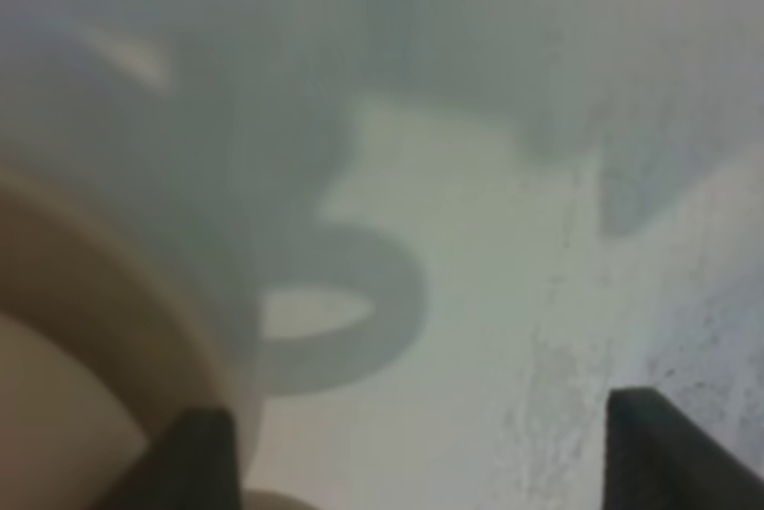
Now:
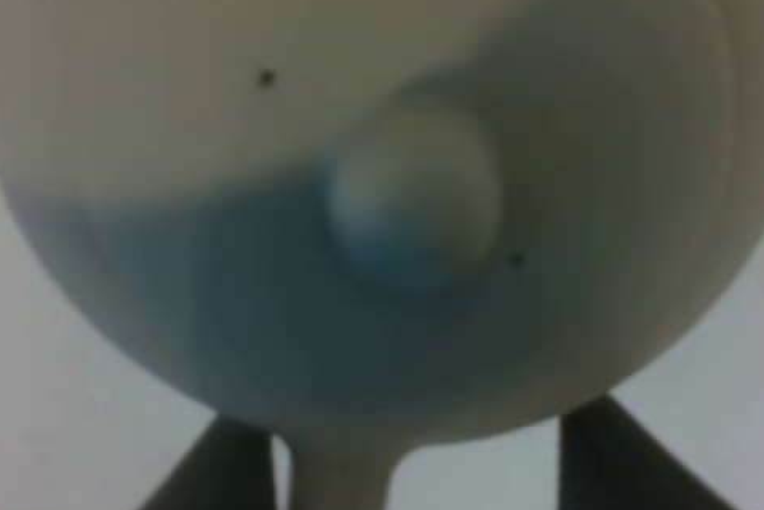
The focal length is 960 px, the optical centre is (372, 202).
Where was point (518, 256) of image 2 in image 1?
out of view
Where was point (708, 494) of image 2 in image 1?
on the gripper
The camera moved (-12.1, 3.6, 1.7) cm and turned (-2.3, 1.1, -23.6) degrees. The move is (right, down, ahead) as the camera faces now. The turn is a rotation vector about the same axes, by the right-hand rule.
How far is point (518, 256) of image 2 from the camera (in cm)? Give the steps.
In image 1: out of view, so can't triangulate
Depth by eye ~ 8.6 cm
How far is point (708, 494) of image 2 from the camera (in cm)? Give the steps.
In image 1: it moves with the camera, so can't triangulate
Depth by eye ~ 9.1 cm
